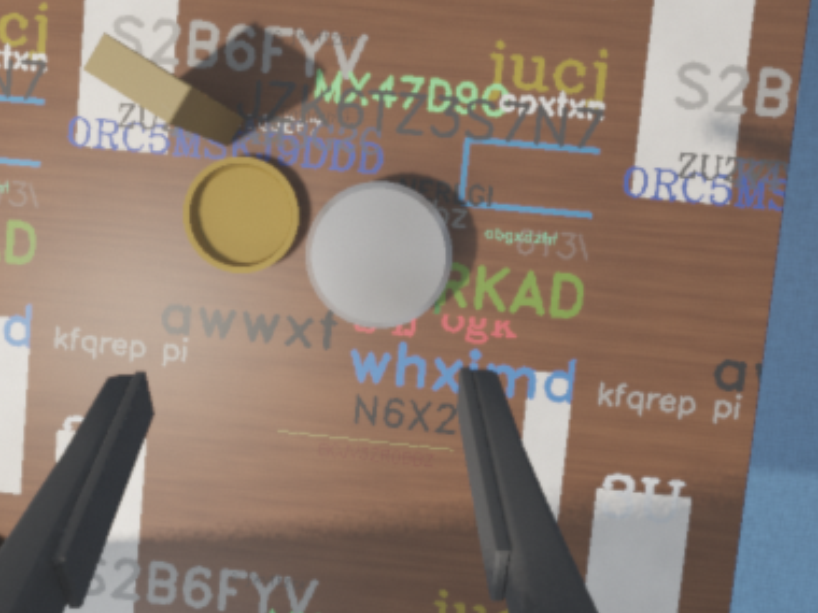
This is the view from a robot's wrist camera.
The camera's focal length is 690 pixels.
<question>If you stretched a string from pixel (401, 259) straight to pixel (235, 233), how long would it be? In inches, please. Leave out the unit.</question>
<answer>4.3</answer>
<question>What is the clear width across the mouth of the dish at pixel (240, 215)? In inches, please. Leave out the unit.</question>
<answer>2.5</answer>
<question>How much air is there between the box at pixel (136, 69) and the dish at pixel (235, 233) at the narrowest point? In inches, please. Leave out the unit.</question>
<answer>0.3</answer>
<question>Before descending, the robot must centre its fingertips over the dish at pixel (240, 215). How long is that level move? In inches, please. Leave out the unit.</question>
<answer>3.5</answer>
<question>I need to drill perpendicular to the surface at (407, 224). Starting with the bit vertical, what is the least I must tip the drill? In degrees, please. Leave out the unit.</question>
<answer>0</answer>
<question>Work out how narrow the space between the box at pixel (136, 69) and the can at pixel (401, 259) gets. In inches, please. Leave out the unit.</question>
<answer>2.9</answer>
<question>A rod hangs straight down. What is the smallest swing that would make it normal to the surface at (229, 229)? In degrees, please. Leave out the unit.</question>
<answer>0</answer>
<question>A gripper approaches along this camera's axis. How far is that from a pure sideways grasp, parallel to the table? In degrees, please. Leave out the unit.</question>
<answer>82</answer>
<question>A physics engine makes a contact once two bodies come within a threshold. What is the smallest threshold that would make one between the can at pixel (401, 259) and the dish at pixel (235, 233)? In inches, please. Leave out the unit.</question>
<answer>0.4</answer>
